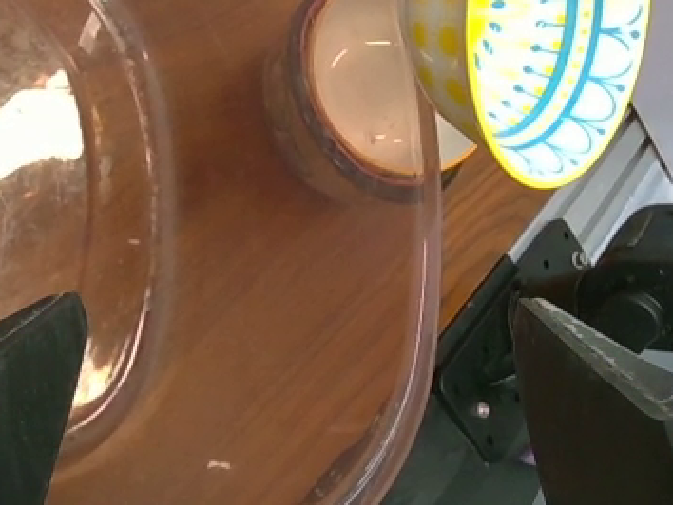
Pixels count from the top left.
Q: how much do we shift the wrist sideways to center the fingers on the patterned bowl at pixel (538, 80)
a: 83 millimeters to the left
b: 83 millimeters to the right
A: b
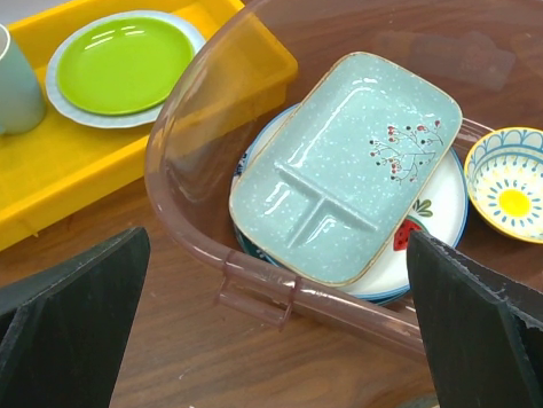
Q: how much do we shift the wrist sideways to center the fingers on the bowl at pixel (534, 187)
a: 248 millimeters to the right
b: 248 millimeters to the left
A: a
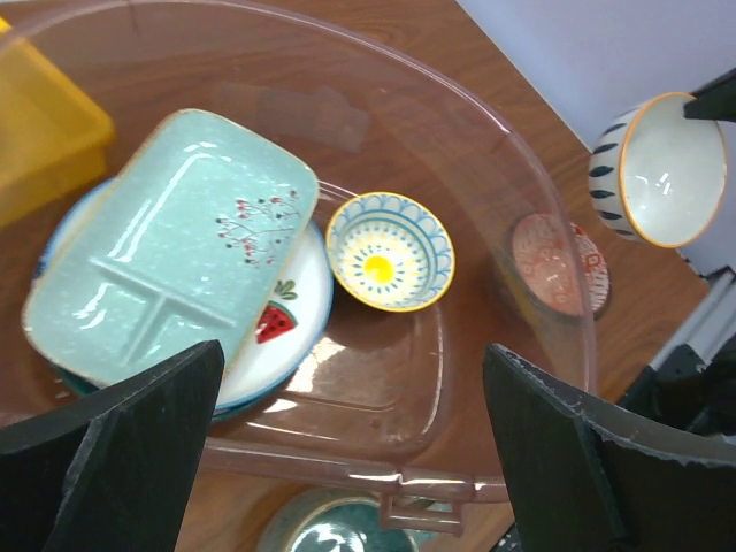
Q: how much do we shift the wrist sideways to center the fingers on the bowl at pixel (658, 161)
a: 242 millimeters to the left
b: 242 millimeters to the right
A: b
